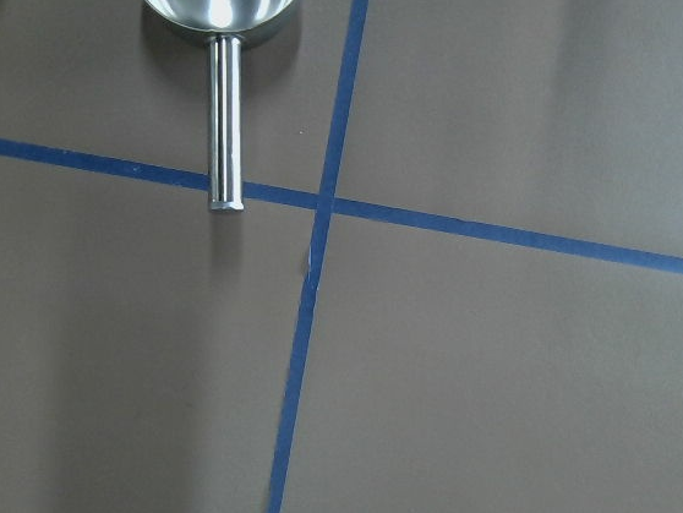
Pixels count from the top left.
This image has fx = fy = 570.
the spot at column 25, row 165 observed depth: 336 millimetres
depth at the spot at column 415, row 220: 360 millimetres
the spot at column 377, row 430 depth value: 360 millimetres
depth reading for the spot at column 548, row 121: 367 millimetres
